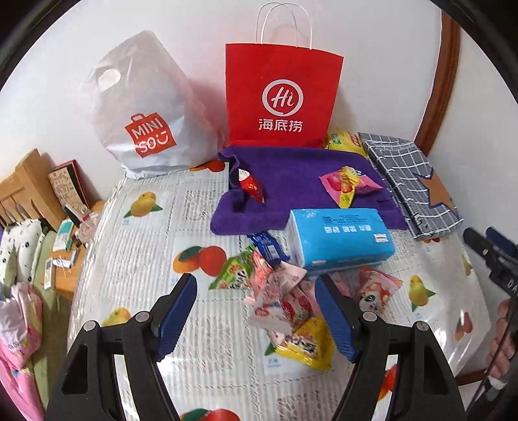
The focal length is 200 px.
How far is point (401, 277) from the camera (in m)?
0.27
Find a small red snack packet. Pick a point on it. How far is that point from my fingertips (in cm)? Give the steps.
Where the fingertips would meet: pixel (255, 277), depth ≈ 13.1 cm
Small red snack packet: pixel (251, 186), depth ≈ 33.0 cm
Ahead = object depth − fingertip depth = 33.0 − 13.1 = 19.9 cm
Right of the fingertips ≈ -0.8 cm
Down from the fingertips ≈ -10.0 cm
Straight-line distance = √(ahead² + right² + down²) = √(19.9² + (-0.8)² + (-10.0)²) = 22.3 cm
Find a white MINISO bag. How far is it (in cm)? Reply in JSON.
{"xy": [148, 119], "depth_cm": 29.2}
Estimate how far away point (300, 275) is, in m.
0.23
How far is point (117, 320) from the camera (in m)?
0.21
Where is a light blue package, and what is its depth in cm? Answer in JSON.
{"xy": [330, 240], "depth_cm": 24.7}
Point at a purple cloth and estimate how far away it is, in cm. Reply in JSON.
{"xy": [287, 173], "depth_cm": 41.9}
